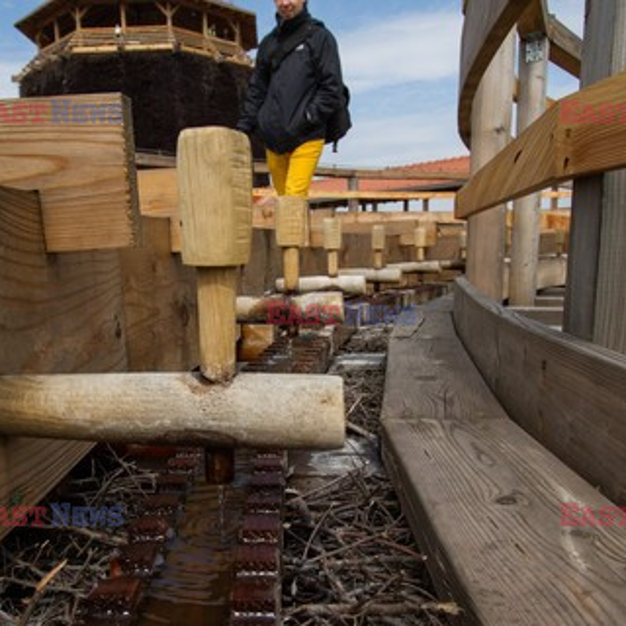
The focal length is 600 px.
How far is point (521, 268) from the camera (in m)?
2.79
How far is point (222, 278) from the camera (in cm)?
96.0
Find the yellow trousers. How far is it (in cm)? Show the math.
Location: (296, 169)
Endpoints: (276, 188), (321, 139)
Size in the image = √((321 - 276)² + (188 - 139)²) = 67 px
Actual size ≈ 29.6 cm
Depth = focal length · actual size / size in the image = 600 · 29.6 / 67 = 265.1 cm
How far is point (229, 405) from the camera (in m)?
0.95
